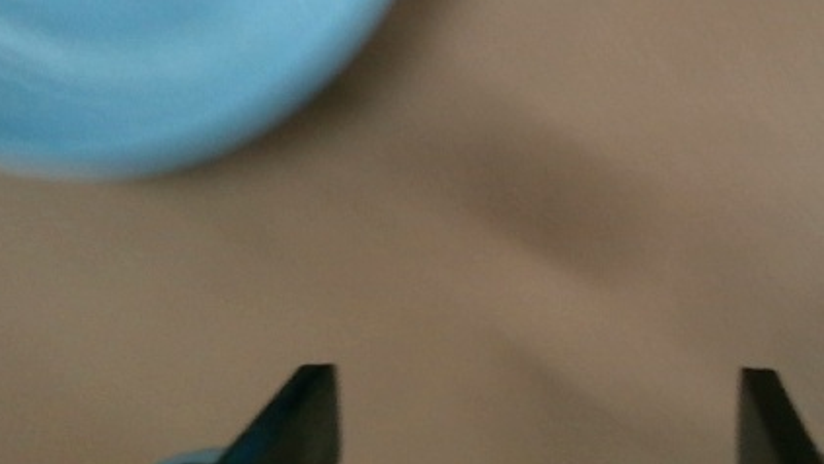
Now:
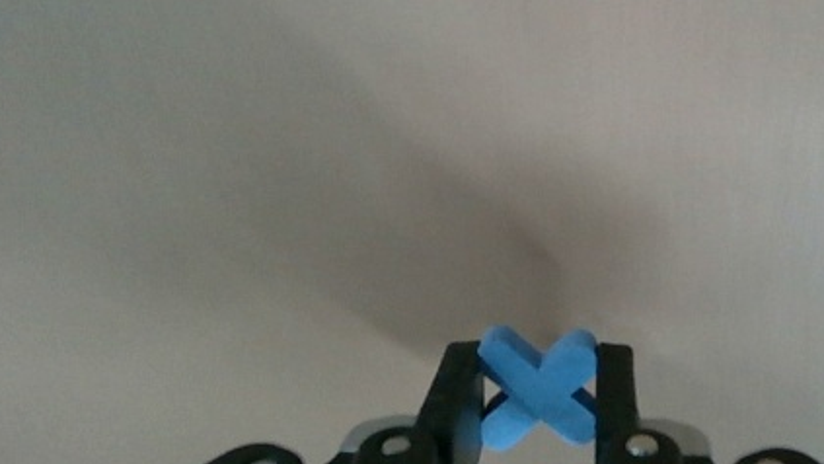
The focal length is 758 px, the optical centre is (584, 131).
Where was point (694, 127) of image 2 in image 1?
out of view
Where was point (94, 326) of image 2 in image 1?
out of view
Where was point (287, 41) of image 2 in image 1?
[618, 298]
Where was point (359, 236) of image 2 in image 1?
[684, 437]
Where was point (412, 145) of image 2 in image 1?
[720, 364]
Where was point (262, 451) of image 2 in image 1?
on the gripper
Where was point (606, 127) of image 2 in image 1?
out of view
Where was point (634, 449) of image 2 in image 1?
on the gripper
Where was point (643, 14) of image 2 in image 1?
out of view
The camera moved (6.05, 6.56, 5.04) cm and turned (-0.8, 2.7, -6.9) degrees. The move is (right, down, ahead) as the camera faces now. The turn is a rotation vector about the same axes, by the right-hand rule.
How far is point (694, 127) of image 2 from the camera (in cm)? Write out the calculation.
Same point in image 1: out of view, so can't triangulate
Estimated depth ≈ 17.3 cm
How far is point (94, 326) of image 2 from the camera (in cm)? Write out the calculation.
Same point in image 1: out of view, so can't triangulate
Estimated depth ≈ 17.8 cm
